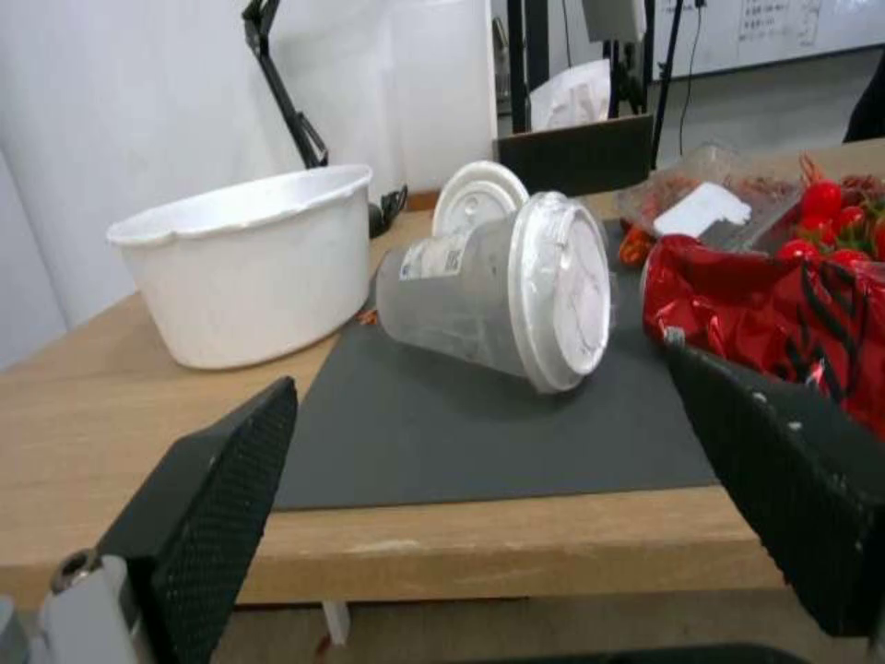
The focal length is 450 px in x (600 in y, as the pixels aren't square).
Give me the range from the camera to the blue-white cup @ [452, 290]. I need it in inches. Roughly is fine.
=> ~10in.
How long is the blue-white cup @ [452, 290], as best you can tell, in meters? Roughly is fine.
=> ~0.13m.
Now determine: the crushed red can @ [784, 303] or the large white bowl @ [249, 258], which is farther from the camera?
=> The large white bowl.
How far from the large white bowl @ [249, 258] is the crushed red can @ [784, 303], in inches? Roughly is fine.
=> ~13in.
